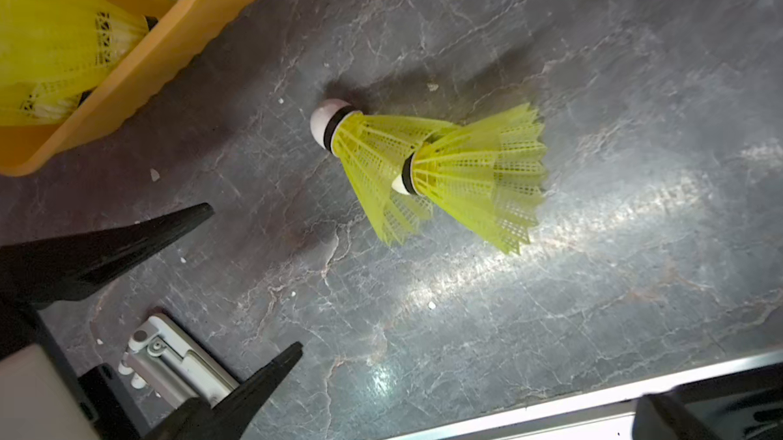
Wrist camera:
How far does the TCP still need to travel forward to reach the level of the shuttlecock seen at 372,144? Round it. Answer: ~14 cm.
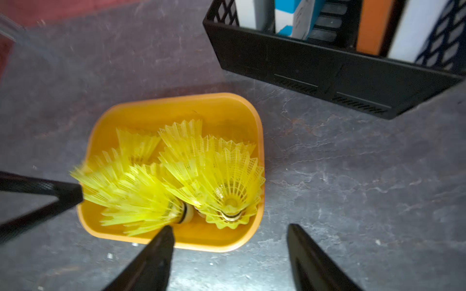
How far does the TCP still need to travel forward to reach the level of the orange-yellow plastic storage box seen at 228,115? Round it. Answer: ~16 cm.
